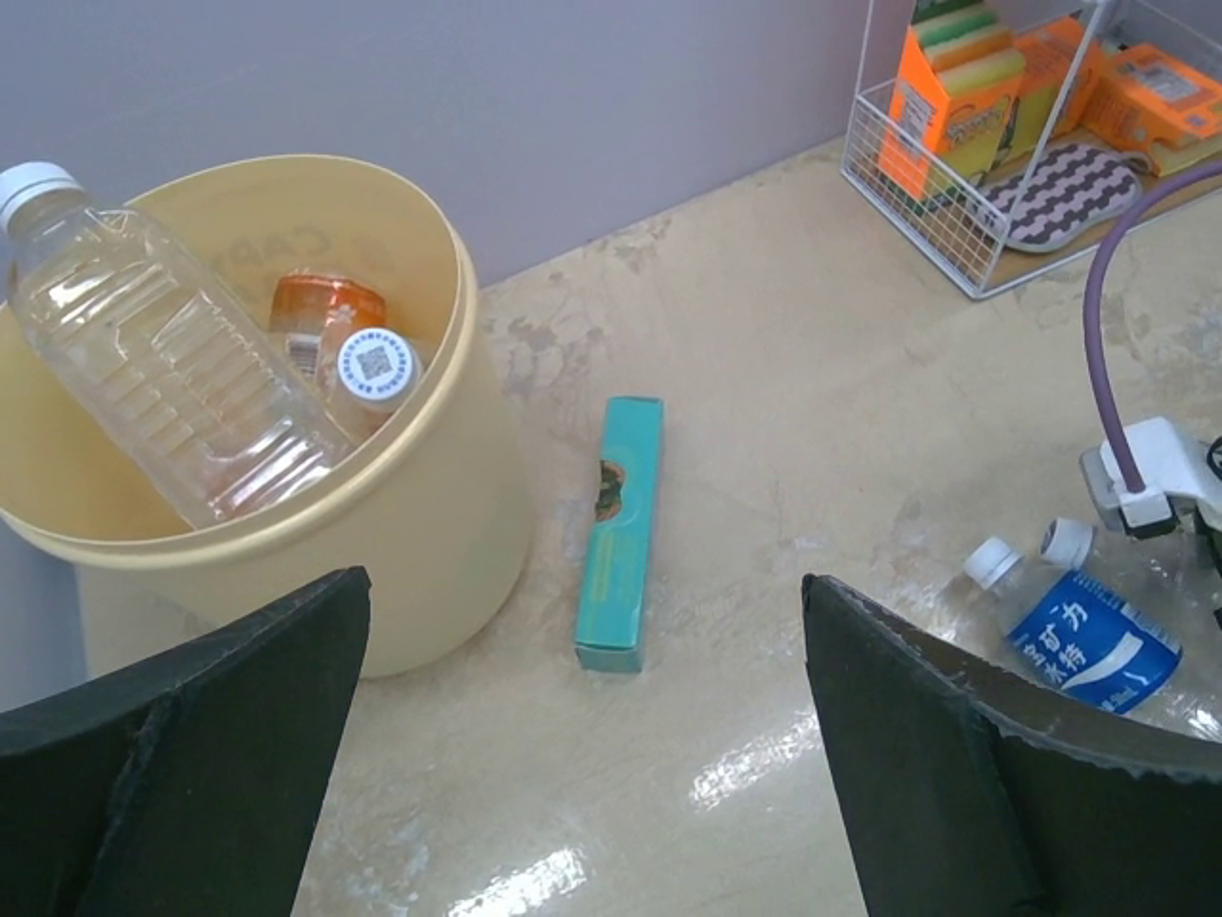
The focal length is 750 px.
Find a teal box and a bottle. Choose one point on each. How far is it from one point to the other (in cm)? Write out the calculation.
Teal box: pixel (617, 554), depth: about 47.8 cm
Bottle: pixel (142, 333), depth: about 33.4 cm
Gap in the image plane: about 24.4 cm
Depth gap = 47.8 - 33.4 = 14.4 cm
Distance = sqrt(gap in the image plane^2 + depth gap^2) = sqrt(24.4^2 + 14.4^2) = 28.3 cm
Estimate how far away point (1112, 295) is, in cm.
61.1
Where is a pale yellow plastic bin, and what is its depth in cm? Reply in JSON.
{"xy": [426, 507], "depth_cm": 35.0}
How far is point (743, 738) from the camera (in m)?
0.46
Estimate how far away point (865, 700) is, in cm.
10.9
